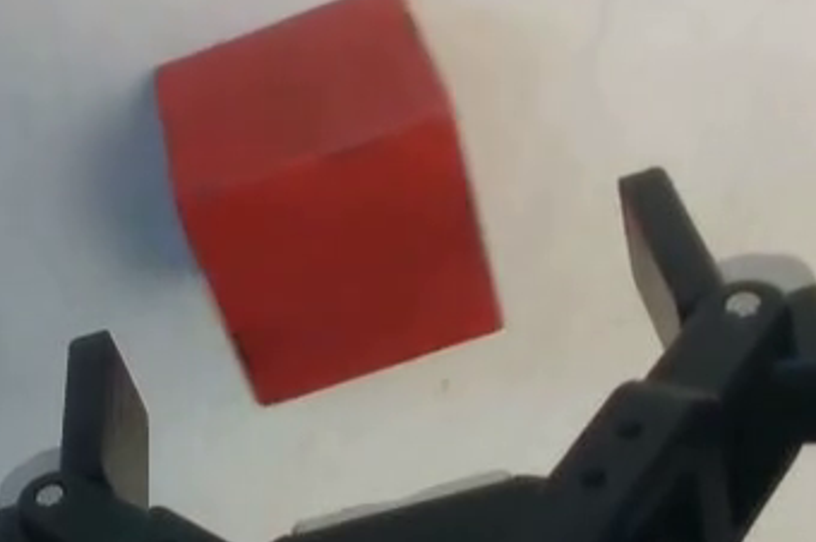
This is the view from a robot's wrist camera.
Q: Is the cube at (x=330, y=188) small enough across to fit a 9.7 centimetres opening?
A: yep
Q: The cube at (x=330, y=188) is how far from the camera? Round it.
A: 25 centimetres
